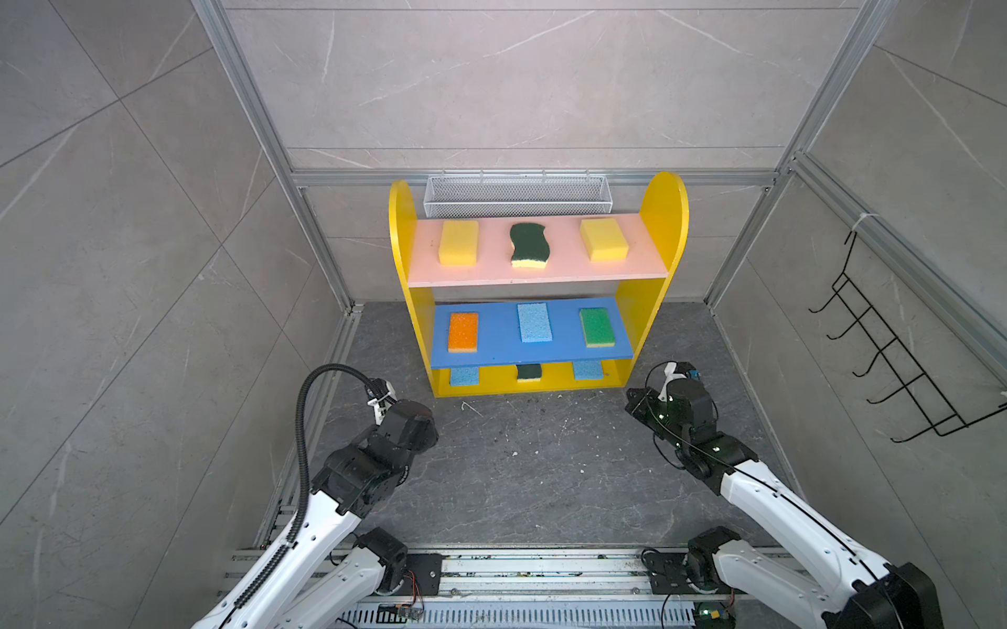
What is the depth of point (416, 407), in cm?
60.0
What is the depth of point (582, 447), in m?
0.92
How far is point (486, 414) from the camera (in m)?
0.98
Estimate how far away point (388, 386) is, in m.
0.67
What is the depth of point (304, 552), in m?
0.43
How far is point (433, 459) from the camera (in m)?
0.90
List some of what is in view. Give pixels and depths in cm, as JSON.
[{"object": "orange sponge", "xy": [463, 327], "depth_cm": 95.6}, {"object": "yellow shelf with coloured boards", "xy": [545, 303], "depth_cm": 100.6}]
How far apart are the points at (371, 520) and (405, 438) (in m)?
0.40
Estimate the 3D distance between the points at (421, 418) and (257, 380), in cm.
52.3
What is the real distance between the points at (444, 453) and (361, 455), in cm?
42.1
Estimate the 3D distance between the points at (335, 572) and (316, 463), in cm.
37.5
